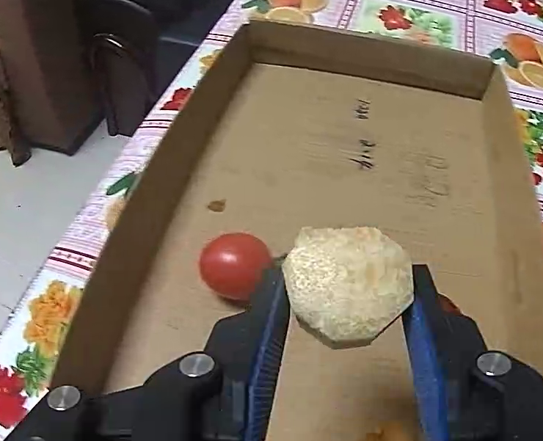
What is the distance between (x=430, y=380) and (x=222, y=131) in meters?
0.25

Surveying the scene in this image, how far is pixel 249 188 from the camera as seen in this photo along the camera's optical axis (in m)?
0.27

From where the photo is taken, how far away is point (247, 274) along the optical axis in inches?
8.23

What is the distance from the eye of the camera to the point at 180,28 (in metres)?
1.16

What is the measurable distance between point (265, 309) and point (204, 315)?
0.13 meters

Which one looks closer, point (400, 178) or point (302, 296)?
point (302, 296)

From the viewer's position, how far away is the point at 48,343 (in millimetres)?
214

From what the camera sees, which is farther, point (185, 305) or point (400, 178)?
point (400, 178)

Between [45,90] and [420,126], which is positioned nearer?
[420,126]

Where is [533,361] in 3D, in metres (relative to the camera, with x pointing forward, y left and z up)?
(0.179, -0.119, -0.070)

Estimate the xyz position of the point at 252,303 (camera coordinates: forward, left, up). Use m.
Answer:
(0.107, 0.005, -0.020)

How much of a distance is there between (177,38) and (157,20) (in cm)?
8.0

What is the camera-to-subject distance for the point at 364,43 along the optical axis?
0.32m

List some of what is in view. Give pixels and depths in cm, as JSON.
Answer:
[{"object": "shallow cardboard tray", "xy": [502, 122], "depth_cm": 27.8}, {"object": "red tomato", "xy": [234, 265], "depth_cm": 20.8}]

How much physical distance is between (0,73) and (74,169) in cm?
41.1

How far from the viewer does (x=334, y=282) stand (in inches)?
4.04

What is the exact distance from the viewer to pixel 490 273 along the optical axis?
9.13 inches

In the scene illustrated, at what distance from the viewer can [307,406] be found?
0.19 m
